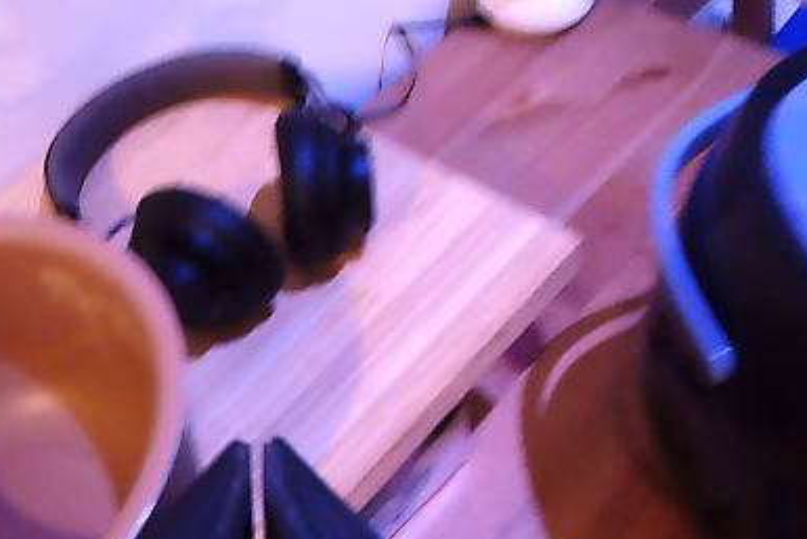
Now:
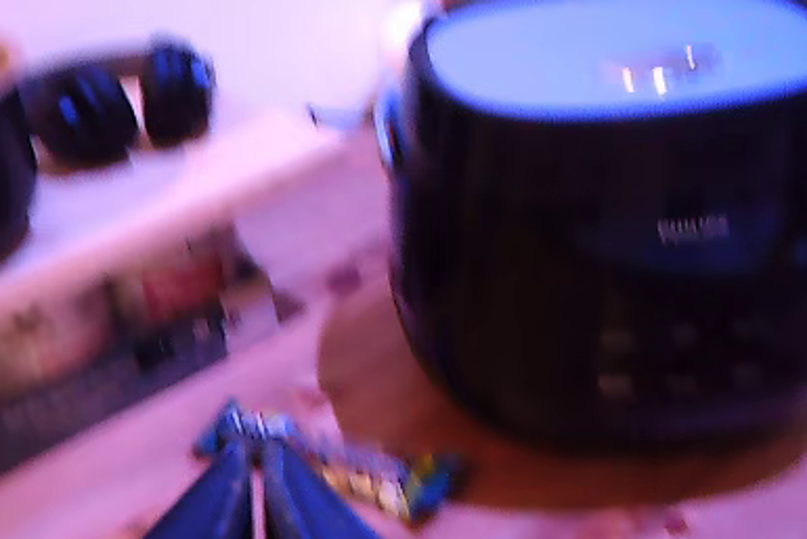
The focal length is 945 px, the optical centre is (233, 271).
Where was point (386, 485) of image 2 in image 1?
out of view
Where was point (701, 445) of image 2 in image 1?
out of view
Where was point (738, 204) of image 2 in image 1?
out of view
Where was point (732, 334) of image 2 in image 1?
out of view
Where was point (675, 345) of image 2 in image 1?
out of view
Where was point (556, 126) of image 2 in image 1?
out of view
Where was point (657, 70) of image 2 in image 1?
out of view
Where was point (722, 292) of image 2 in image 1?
out of view
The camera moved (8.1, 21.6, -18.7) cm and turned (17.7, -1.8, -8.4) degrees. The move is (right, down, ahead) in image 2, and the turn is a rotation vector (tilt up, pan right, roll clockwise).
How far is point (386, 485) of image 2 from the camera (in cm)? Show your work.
In image 1: out of view, so can't triangulate
Depth ≈ 52.0 cm
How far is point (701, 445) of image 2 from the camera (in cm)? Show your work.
In image 1: out of view, so can't triangulate
Depth ≈ 52.9 cm
